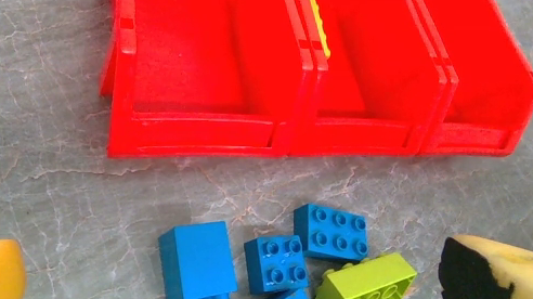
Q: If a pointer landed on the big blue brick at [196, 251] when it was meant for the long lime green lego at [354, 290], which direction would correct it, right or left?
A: right
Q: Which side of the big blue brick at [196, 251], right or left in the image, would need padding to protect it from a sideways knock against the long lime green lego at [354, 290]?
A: right
